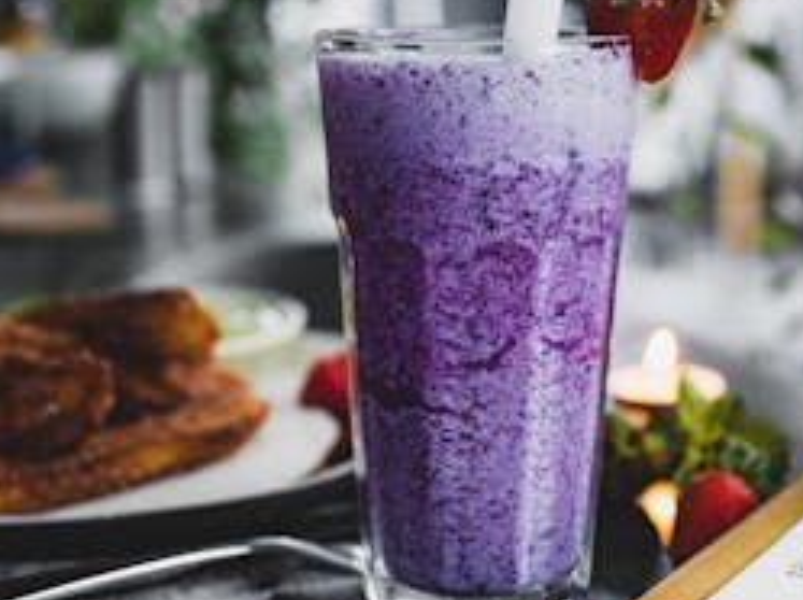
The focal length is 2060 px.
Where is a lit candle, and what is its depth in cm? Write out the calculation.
Location: (662, 375)
Edge pixels: (607, 379), (717, 372)
Size in the image = √((717 - 607)² + (379 - 372)²) = 110 px
Physical size ≈ 3.7 cm
Distance from the camera = focal length · physical size / size in the image = 2060 · 3.7 / 110 = 69.3 cm
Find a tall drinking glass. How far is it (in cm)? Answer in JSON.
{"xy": [478, 314], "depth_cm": 54.7}
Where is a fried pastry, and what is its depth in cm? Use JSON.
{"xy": [82, 462], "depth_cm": 64.2}
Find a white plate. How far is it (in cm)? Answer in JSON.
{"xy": [169, 495], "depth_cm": 63.9}
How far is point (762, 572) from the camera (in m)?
0.56
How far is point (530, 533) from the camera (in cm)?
56.0
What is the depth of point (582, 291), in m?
0.56
